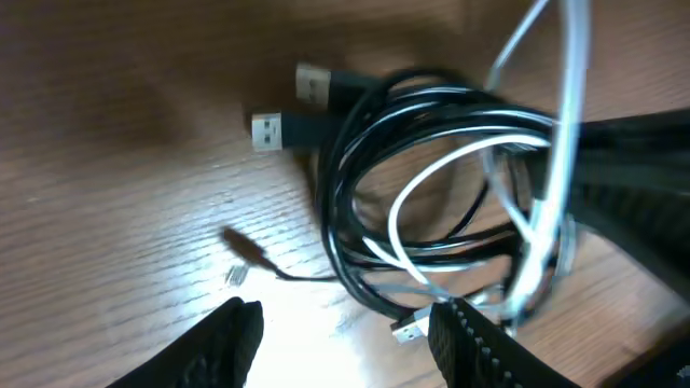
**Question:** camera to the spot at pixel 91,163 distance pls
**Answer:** 0.127 metres

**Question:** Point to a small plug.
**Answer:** 410,326

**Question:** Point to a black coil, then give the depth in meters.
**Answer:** 356,162, 0.135 metres

